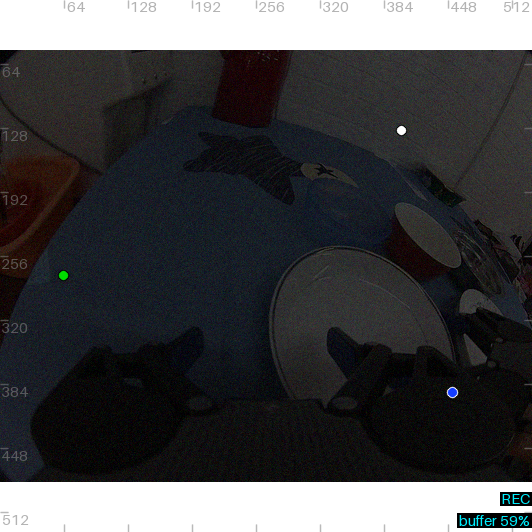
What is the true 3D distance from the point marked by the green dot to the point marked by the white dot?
approx. 30.8 in

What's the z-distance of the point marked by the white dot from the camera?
approx. 21.8 in

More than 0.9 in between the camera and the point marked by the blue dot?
yep

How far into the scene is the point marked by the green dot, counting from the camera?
approx. 5.8 in

